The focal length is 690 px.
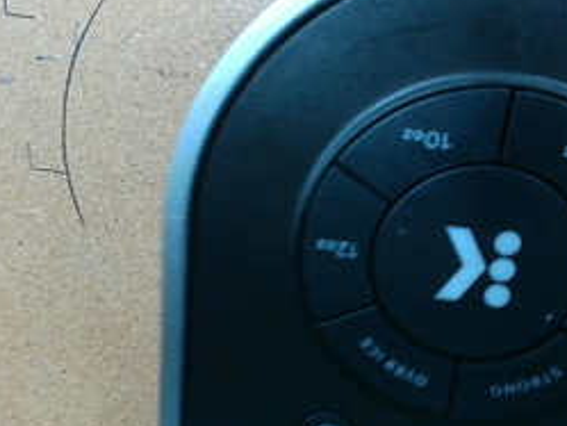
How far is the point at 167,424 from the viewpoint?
15.0cm

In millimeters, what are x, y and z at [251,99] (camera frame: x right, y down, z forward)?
(-6, -20, 123)

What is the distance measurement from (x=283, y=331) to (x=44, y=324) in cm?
42.3

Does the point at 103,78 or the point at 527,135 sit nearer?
the point at 527,135

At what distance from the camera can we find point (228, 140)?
0.127 m

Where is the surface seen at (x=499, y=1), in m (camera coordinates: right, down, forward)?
(0.035, -0.034, 0.112)

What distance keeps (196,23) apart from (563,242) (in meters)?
0.345

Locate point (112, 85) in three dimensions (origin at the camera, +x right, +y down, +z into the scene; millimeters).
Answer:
(-108, -81, 451)

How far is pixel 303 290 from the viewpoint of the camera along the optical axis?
0.438 feet

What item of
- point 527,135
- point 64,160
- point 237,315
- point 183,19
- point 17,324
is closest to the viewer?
point 527,135

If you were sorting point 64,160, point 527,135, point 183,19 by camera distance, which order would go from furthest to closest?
point 64,160
point 183,19
point 527,135

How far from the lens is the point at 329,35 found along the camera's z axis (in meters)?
0.118

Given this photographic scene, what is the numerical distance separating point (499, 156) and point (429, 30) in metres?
0.025

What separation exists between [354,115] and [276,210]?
0.075ft

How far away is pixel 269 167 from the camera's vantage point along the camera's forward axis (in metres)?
0.127

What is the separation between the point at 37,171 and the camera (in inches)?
18.85

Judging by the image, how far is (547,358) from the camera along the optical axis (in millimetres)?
130

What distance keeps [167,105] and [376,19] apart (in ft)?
1.140

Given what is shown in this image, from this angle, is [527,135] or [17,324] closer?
[527,135]

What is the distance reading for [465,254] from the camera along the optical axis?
0.413 feet

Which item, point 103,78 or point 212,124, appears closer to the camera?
point 212,124

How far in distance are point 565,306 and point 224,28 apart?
1.114ft

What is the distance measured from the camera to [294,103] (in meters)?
0.123
